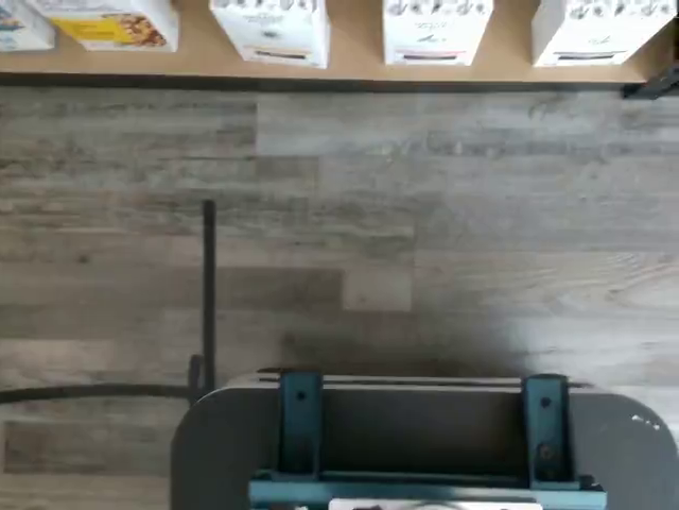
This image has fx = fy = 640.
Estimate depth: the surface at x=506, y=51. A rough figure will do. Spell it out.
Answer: Thirty-five inches.
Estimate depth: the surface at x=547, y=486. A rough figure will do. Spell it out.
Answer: Twenty-three inches.
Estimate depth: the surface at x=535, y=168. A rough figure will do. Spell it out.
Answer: Thirty-eight inches.
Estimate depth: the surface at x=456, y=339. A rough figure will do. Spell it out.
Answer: Thirty-eight inches.
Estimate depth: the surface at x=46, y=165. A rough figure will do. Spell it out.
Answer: Forty inches.
